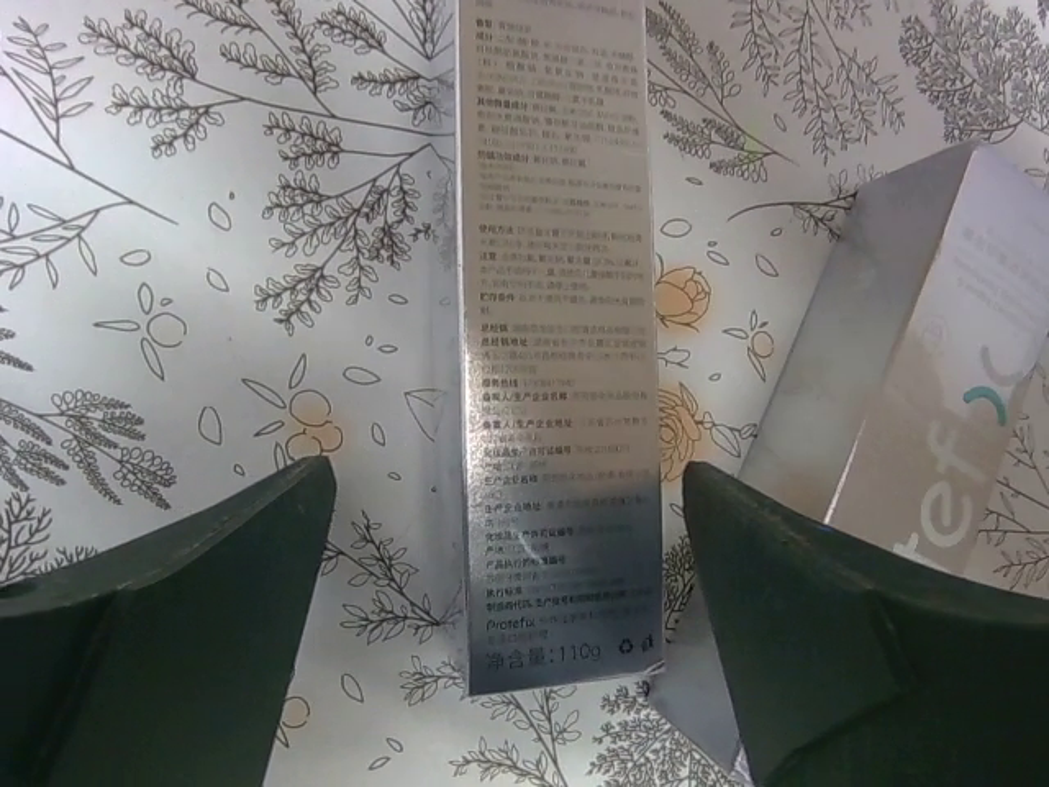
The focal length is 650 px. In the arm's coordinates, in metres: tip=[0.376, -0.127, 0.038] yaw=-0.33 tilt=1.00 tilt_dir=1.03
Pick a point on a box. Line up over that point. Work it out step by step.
Box: at (544, 318)
Spot straight below the gripper: (505, 477)
Offset right in the image: about 0.002 m
Offset up in the image: about 0.032 m
Image right, in the arm's axes = (cos(yaw), sin(yaw)) = (cos(-0.33), sin(-0.33)) = (0.946, -0.324)
Image up, in the arm's axes = (-sin(yaw), cos(yaw)) = (0.324, 0.946)
Move = offset right * image right + offset up * image up = 0.002 * (0.946, -0.324) + 0.032 * (0.324, 0.946) = (0.012, 0.030) m
New position = tip + move = (0.376, -0.127) + (0.012, 0.030) = (0.388, -0.097) m
Length of the move = sqrt(0.012^2 + 0.030^2) = 0.032 m
Lined up to begin with (within 0.02 m)? 0.032 >= 0.02, so no
